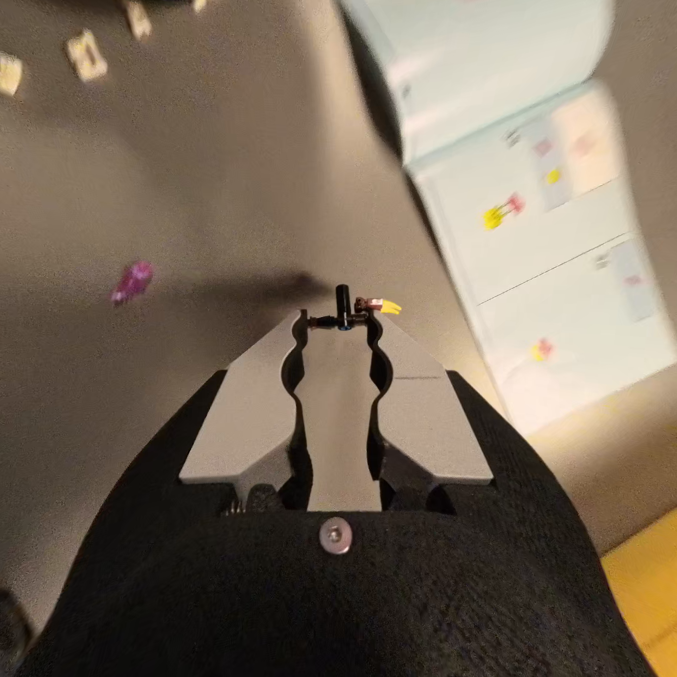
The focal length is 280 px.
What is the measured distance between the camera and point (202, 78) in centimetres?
16.0

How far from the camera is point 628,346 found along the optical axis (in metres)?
0.194

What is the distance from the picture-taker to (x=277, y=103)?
0.165 meters

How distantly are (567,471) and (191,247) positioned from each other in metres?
0.290

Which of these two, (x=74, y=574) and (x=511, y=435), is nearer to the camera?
(x=74, y=574)

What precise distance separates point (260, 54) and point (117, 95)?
3.25 inches

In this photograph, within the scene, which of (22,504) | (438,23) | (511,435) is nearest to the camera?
(511,435)

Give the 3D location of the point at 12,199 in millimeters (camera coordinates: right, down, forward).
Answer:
(-181, -77, 158)

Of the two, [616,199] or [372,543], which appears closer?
[372,543]

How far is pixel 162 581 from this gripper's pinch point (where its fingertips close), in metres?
0.123

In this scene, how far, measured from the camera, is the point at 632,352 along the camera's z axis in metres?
0.195

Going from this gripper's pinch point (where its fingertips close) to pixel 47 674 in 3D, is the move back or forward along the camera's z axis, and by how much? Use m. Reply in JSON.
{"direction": "back", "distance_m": 0.114}

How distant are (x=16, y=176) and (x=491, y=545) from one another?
0.862 ft

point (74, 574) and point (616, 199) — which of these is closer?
point (74, 574)

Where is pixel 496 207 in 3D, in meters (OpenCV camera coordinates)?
(0.098, -0.081, 0.176)

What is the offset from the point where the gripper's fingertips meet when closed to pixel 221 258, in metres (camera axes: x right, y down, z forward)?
(-0.069, -0.034, 0.017)

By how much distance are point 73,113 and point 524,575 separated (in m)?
0.263

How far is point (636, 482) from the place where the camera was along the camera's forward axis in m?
0.204

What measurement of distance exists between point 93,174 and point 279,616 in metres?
0.220

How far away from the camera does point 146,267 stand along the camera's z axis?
6.41 inches

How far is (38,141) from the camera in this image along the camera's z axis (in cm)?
15.6

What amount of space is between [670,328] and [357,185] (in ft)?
0.771

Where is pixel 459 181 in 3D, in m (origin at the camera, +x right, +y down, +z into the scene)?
(0.074, -0.095, 0.172)

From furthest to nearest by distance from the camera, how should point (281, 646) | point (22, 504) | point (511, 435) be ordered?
point (22, 504) > point (511, 435) > point (281, 646)

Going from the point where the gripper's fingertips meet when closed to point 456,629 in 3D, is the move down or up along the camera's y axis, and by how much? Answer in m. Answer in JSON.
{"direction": "down", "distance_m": 0.055}

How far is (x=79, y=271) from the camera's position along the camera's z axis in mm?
164

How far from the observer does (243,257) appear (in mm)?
171
